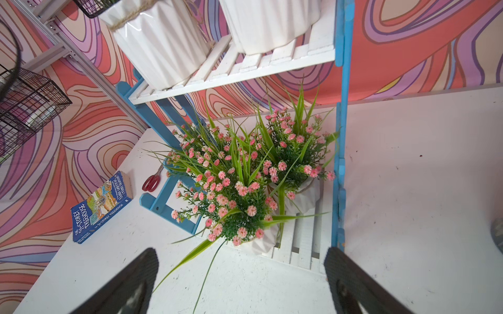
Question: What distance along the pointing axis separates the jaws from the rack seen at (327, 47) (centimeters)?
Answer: Around 9.5 cm.

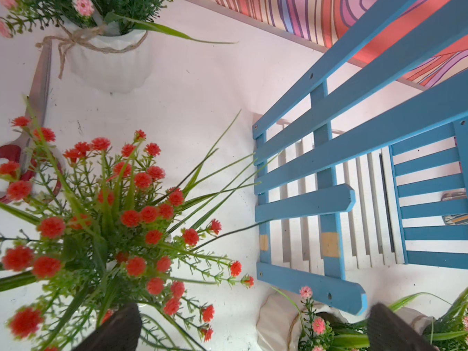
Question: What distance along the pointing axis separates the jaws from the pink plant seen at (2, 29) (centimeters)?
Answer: Around 10.6 cm.

